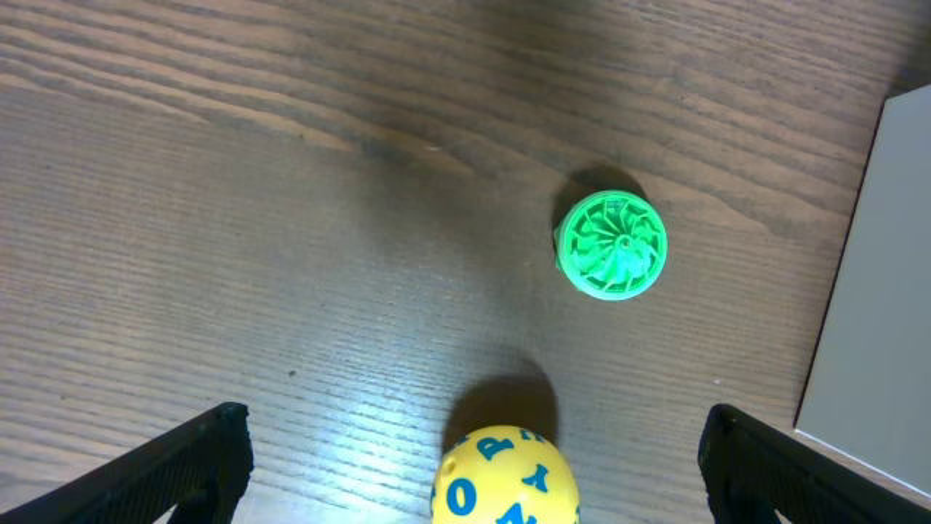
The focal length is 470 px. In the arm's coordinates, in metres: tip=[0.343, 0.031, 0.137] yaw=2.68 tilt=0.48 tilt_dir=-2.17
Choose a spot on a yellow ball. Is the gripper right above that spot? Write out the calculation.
Yellow ball: at (502, 481)
Where the gripper would land: (447, 333)
Error right in the image ≈ 0.020 m
Error up in the image ≈ -0.051 m
Image right, in the arm's axes = (cos(yaw), sin(yaw)) = (cos(2.68), sin(2.68)) = (-0.895, 0.445)
Image up, in the arm's axes = (-sin(yaw), cos(yaw)) = (-0.445, -0.895)
Move = error right * image right + error up * image up = 0.020 * (-0.895, 0.445) + (-0.051) * (-0.445, -0.895) = (0.005, 0.055) m
Target = tip + move = (0.343, 0.031) + (0.005, 0.055) = (0.348, 0.086) m
Distance to move = sqrt(0.005^2 + 0.055^2) = 0.055 m
Lined up (within 0.02 m)? 0.055 >= 0.02, so no
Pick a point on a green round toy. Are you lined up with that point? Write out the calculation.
Green round toy: at (613, 245)
Where the gripper would land: (447, 333)
Error right in the image ≈ 0.076 m
Error up in the image ≈ 0.045 m
Image right, in the arm's axes = (cos(yaw), sin(yaw)) = (cos(2.68), sin(2.68)) = (-0.895, 0.445)
Image up, in the arm's axes = (-sin(yaw), cos(yaw)) = (-0.445, -0.895)
Move = error right * image right + error up * image up = 0.076 * (-0.895, 0.445) + 0.045 * (-0.445, -0.895) = (-0.088, -0.006) m
Target = tip + move = (0.343, 0.031) + (-0.088, -0.006) = (0.255, 0.025) m
Distance to move = sqrt((-0.088)^2 + (-0.006)^2) = 0.088 m
Lined up (within 0.02 m)? 0.088 >= 0.02, so no
